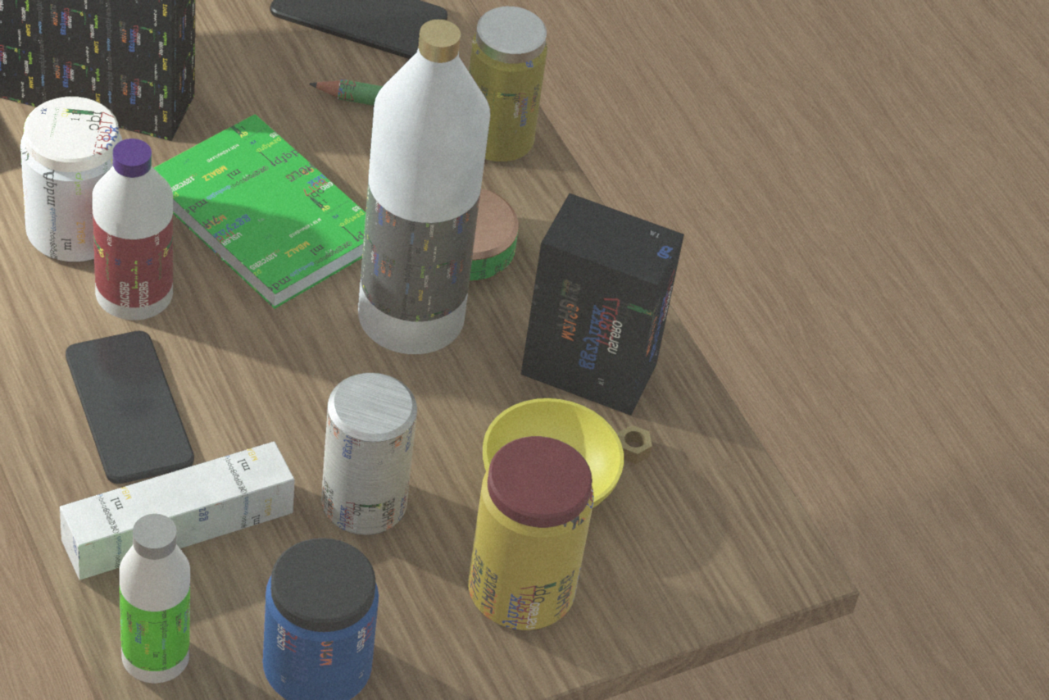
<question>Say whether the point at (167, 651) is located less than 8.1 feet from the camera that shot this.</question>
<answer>yep</answer>
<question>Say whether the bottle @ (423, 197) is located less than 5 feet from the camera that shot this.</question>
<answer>nope</answer>
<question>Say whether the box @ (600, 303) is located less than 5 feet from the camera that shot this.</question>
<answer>nope</answer>
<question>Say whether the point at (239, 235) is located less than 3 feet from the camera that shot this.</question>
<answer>nope</answer>
